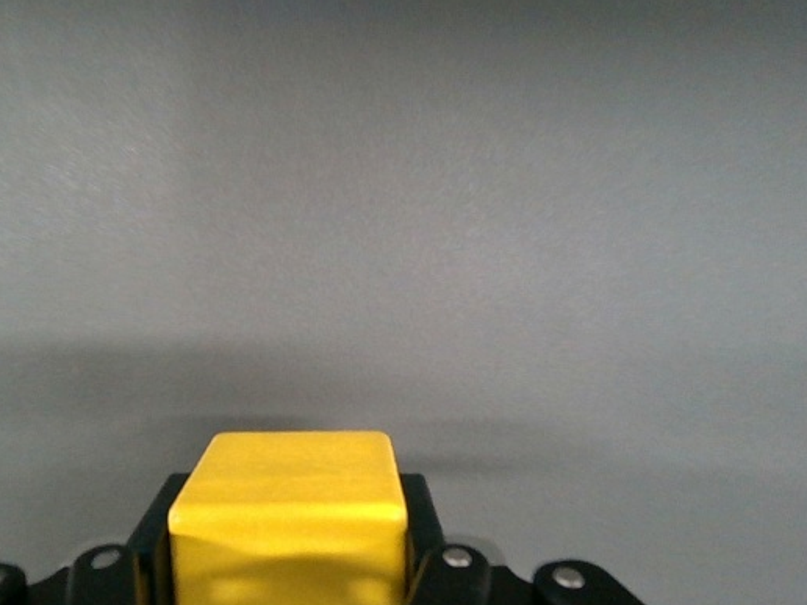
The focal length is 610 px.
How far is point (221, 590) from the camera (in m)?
0.123
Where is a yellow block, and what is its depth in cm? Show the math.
Position in the image: (285, 519)
Opposite edges: (172, 551), (404, 551)
Apparent size = 404 - 172 = 232 px
Real size: about 4.7 cm
Distance = focal length * real size / apparent size = 610 * 4.7 / 232 = 12.4 cm
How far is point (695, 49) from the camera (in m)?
0.242
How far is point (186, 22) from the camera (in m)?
0.241
